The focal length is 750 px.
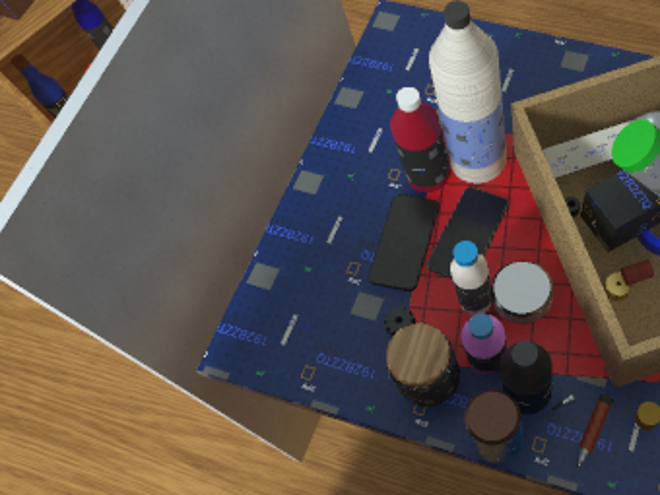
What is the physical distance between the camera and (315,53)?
4.520ft

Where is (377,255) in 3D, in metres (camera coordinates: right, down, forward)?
(0.071, 0.011, 1.103)

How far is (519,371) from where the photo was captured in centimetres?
84.1

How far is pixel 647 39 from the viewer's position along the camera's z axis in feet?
6.900

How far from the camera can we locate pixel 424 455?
68.46 inches

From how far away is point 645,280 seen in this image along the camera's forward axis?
38.71 inches

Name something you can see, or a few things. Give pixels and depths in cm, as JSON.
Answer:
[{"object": "phone", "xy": [472, 224], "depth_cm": 108.6}, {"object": "bottle", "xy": [527, 375], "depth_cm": 84.0}, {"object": "marker", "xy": [594, 428], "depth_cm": 90.2}]

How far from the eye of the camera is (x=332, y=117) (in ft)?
4.097

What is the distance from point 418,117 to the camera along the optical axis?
3.304 ft

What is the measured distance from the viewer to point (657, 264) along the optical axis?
0.989m

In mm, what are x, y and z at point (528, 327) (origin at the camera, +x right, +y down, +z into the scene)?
(272, 109, 1002)
